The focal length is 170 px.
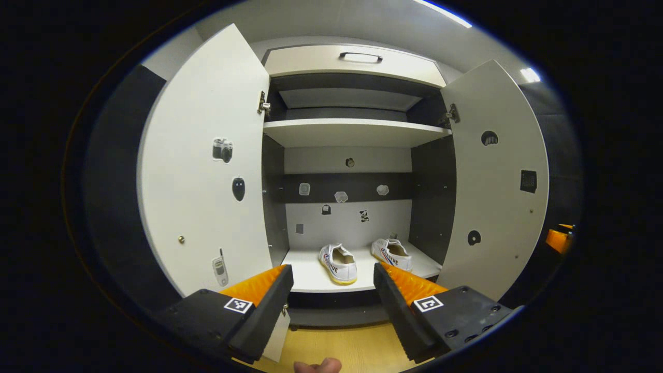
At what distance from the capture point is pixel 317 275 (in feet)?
1.326

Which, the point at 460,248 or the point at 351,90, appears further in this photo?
the point at 351,90

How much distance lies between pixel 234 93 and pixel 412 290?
32.9 centimetres

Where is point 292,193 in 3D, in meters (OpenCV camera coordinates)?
(-0.142, 0.023, 0.593)

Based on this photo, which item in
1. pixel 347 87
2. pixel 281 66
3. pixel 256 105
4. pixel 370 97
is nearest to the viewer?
pixel 256 105

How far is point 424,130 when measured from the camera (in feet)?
1.172

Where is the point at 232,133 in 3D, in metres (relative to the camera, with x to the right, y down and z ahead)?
(-0.145, -0.091, 0.200)

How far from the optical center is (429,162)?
470 millimetres

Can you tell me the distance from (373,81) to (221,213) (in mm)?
486

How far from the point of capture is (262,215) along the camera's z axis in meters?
0.317

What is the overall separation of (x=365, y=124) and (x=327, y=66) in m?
0.204

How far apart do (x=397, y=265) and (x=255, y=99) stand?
54.6cm

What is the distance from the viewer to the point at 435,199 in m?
0.441

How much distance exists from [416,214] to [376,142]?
0.337 metres

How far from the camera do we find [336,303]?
1.479 ft

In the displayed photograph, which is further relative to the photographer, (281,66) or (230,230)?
(281,66)

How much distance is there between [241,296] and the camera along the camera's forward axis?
0.075m

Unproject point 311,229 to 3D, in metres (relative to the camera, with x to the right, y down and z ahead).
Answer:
(-0.076, 0.180, 0.605)

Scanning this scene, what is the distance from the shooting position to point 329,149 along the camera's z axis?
0.589m

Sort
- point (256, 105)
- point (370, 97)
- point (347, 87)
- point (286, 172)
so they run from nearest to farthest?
point (256, 105) < point (347, 87) < point (370, 97) < point (286, 172)

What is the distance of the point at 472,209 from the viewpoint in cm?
27.1

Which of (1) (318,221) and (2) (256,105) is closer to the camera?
(2) (256,105)

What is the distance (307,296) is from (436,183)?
63.4cm
